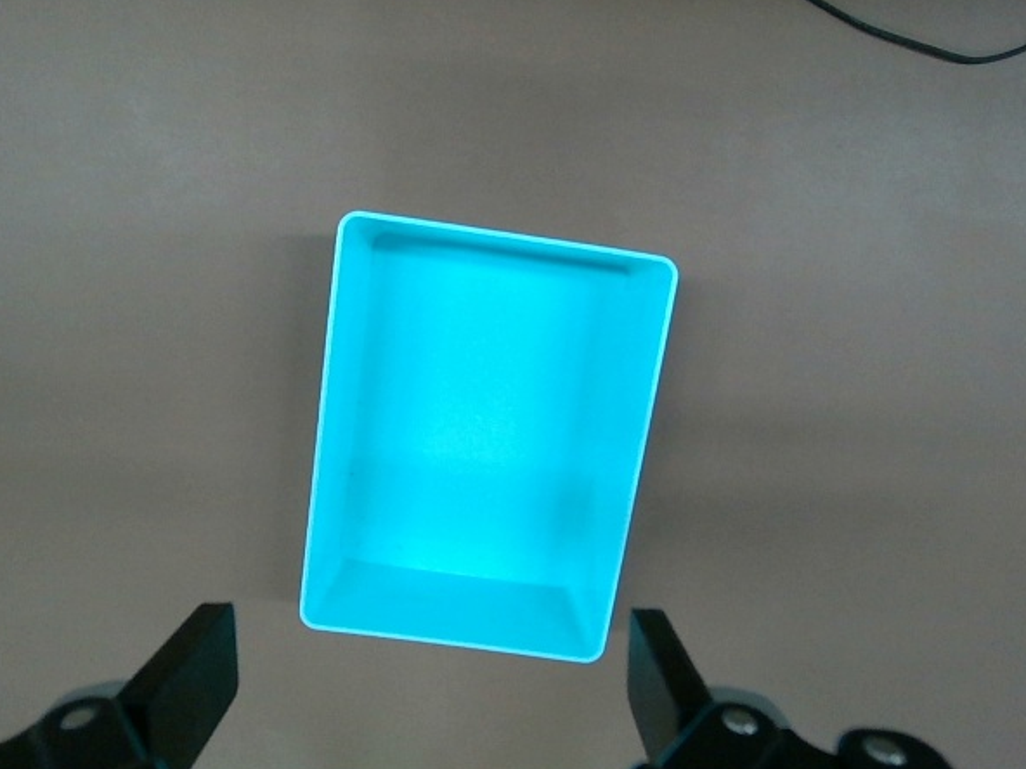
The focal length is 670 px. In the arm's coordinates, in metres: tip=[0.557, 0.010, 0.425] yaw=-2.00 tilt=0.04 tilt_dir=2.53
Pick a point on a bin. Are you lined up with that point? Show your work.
Bin: at (496, 607)
Spot straight below the gripper: (469, 371)
Offset right in the picture ≈ 0.021 m
Offset up in the picture ≈ -0.195 m
Picture right, in the arm's axes = (cos(yaw), sin(yaw)) = (cos(-2.00), sin(-2.00)) = (-0.416, -0.909)
Picture up, in the arm's axes = (-sin(yaw), cos(yaw)) = (0.909, -0.416)
Move = offset right × picture right + offset up × picture up = 0.021 × (-0.416, -0.909) + (-0.195) × (0.909, -0.416) = (-0.186, 0.062) m
Goal = tip + move = (0.557, 0.010) + (-0.186, 0.062) = (0.371, 0.072) m
Distance to move = √((-0.186)² + 0.062²) = 0.196 m
Lined up (within 0.02 m)? 0.196 ≥ 0.02, so no
